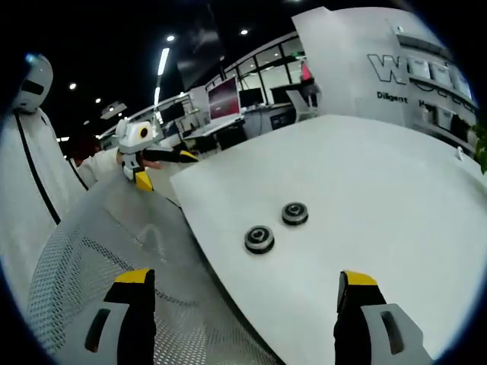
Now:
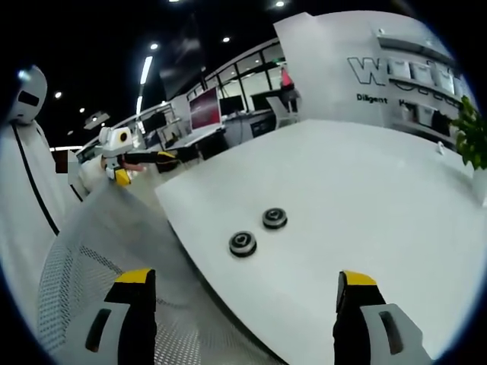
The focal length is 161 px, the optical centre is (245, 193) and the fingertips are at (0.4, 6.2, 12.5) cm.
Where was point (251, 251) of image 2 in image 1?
[268, 247]
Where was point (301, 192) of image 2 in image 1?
[322, 187]
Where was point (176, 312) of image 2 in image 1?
[181, 310]
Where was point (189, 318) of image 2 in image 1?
[195, 315]
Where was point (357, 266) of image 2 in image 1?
[366, 267]
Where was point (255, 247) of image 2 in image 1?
[272, 244]
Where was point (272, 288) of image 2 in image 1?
[287, 288]
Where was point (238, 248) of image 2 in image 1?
[254, 244]
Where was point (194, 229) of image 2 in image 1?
[209, 221]
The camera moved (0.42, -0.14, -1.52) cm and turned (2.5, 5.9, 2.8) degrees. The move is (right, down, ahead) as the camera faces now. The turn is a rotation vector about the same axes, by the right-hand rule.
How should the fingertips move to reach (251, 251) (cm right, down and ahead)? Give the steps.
Same point in image 1: (268, 247)
Lens distortion: small
Without the rotation = (268, 247) rotated by (-2.5, -5.9, -2.8) degrees = (254, 254)
Parallax in x = 254 − 251 = 3 px, too small to triangulate
Estimated depth ≈ 22.6 cm
Right of the camera ≈ 0.9 cm
Down from the camera ≈ 8.5 cm
From the fingertips = (right, down, depth) − fingertips = (0.9, 8.5, 22.6) − (0.4, 6.2, 12.5) = (0.5, 2.3, 10.1) cm
Would closing now pinch that exact spot? no
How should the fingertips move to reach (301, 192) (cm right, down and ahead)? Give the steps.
Same point in image 1: (322, 187)
Lens distortion: small
Without the rotation = (322, 187) rotated by (-2.5, -5.9, -2.8) degrees = (302, 191)
Parallax in x = 302 − 301 = 1 px, too small to triangulate
Estimated depth ≈ 33.7 cm
Right of the camera ≈ 12.3 cm
Down from the camera ≈ -0.3 cm
From the fingertips = (right, down, depth) − fingertips = (12.3, -0.3, 33.7) − (0.4, 6.2, 12.5) = (11.9, -6.5, 21.2) cm
Would closing now pinch that exact spot? no
